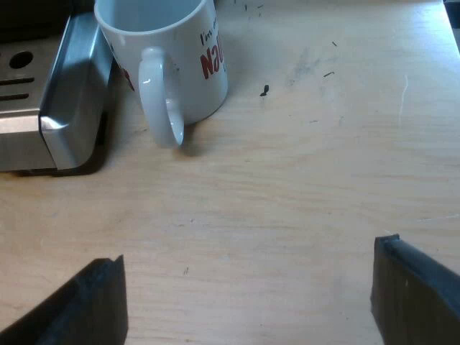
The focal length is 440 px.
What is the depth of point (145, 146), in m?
0.354
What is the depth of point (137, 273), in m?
0.296
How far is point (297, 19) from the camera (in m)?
0.413
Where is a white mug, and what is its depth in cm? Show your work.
Pixel: (183, 65)
Endpoints: (125, 75), (223, 56)
Size in the image = sqrt((223 - 125)^2 + (75 - 56)^2) = 100 px
Physical size ≈ 7.5 cm
Depth = focal length * physical size / size in the image = 440 * 7.5 / 100 = 33.0 cm
